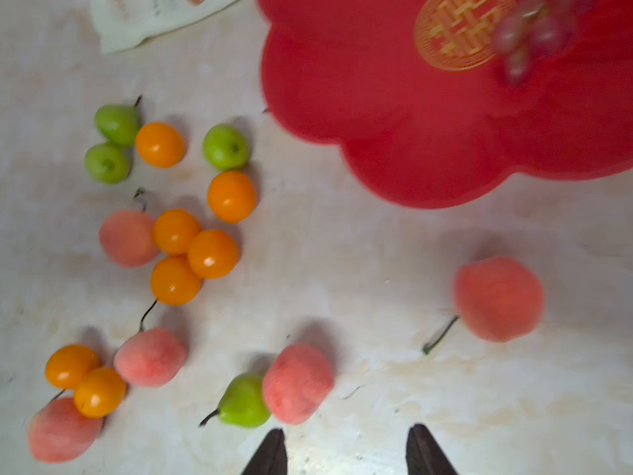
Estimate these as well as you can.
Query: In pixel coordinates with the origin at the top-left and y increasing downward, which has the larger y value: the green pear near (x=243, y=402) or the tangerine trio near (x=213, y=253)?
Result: The green pear.
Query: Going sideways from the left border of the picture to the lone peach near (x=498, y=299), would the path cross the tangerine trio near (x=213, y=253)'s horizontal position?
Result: Yes.
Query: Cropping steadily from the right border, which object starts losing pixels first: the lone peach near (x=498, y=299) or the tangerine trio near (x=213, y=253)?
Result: The lone peach.
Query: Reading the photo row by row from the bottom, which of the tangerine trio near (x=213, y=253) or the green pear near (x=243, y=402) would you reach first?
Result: The green pear.
